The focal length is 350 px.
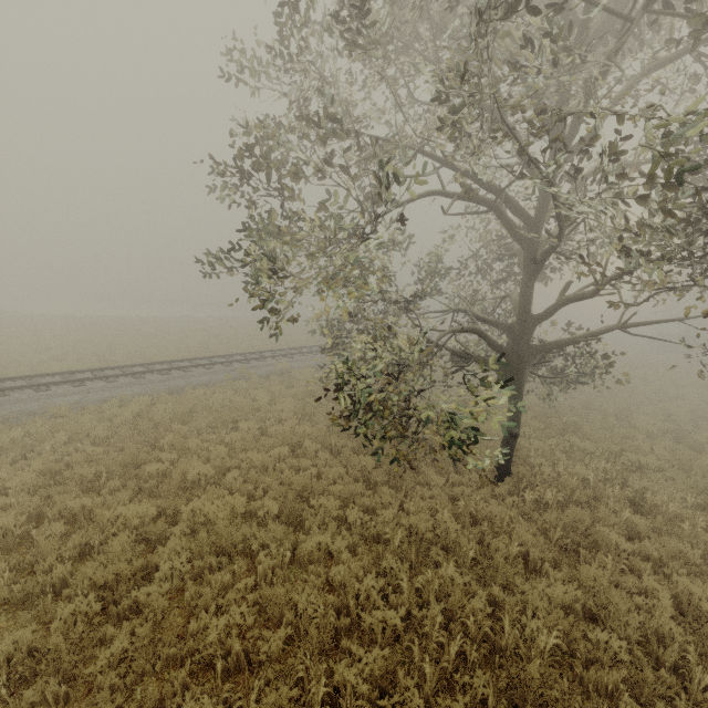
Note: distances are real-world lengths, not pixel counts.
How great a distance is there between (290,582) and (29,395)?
12.4 m

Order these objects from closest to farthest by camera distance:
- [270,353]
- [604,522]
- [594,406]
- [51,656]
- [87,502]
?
[51,656] → [87,502] → [604,522] → [594,406] → [270,353]

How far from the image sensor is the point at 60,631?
189 inches

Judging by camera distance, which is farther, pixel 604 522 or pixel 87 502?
pixel 604 522

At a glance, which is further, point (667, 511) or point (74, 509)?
point (667, 511)

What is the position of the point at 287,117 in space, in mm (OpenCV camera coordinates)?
(-1879, -6630, 9938)

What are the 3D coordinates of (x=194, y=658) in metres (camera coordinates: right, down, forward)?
(-2.06, 3.93, 4.56)

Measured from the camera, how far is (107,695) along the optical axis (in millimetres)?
4090

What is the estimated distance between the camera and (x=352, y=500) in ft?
26.9

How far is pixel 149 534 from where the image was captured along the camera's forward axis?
6.77 meters

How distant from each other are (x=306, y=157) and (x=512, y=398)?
25.5 ft

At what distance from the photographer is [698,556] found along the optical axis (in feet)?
22.9

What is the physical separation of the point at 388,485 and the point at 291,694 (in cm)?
561

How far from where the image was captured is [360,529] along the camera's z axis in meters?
7.47

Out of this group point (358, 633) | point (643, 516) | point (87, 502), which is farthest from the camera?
point (643, 516)

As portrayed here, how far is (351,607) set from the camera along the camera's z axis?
546 cm

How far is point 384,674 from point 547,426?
1162 cm

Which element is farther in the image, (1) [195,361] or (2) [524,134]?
(1) [195,361]

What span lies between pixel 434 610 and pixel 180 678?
3420 mm

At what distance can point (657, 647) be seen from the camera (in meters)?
5.47

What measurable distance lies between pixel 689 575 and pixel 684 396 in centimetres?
1755
